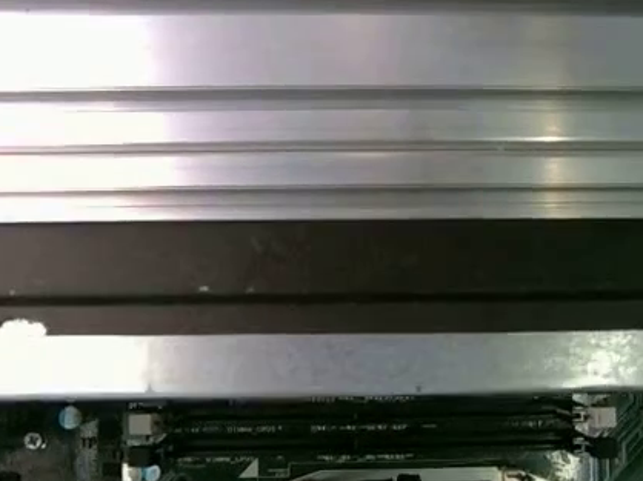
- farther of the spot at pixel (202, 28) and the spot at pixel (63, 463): spot at pixel (202, 28)
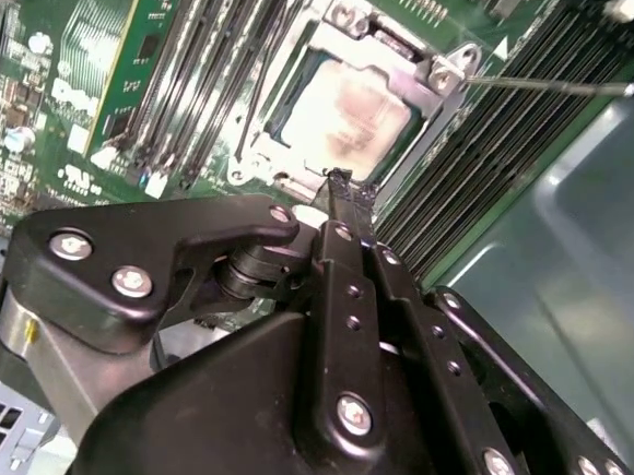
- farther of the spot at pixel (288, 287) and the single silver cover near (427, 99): single silver cover near (427, 99)
